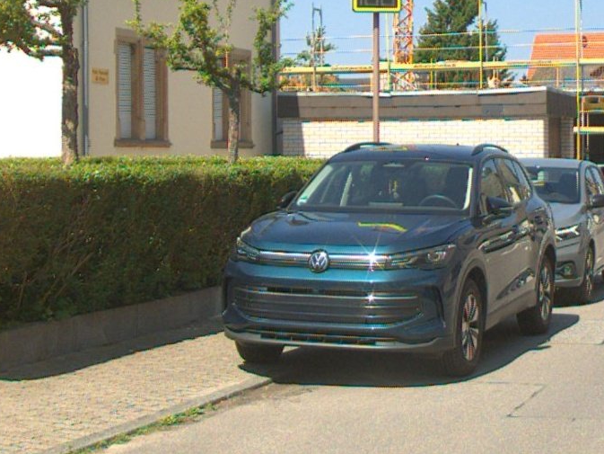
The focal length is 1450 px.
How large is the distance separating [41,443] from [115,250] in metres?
3.53

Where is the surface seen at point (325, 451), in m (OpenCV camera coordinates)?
(0.13, 1.18, 8.06)

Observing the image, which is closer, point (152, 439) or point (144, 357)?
point (152, 439)

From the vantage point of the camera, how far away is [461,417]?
9009mm

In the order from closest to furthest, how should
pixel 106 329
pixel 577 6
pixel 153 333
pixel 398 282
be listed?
pixel 398 282
pixel 106 329
pixel 153 333
pixel 577 6

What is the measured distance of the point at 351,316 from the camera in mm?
9976

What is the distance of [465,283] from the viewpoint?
33.8ft

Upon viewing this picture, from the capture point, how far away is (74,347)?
37.4 feet

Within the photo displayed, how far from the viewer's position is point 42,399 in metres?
9.53

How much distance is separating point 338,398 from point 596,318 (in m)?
4.98

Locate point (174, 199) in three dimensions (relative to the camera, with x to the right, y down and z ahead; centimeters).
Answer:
(-109, -23, 1249)

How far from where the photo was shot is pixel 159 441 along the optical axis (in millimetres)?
8462

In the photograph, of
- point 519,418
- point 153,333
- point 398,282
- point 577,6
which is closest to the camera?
point 519,418

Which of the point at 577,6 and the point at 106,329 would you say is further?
the point at 577,6

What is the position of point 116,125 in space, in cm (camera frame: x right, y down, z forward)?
(-340, -178, 2678)

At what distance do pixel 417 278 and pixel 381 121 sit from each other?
21.9 metres

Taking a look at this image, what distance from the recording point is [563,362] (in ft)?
36.9

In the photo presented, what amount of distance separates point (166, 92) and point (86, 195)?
1768 cm

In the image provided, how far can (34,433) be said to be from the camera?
334 inches

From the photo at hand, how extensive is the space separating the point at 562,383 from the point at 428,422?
5.96 feet

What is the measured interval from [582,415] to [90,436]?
9.77ft

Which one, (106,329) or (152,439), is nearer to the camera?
(152,439)

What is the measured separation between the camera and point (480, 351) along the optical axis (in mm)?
10763
